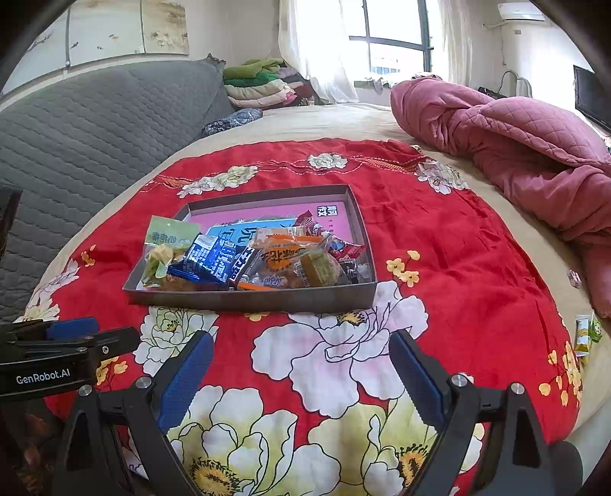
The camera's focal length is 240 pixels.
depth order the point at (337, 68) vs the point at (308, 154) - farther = point at (337, 68)
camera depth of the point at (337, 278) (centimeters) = 21.2
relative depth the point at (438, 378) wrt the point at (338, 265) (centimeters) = -14.4
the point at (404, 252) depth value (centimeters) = 27.3
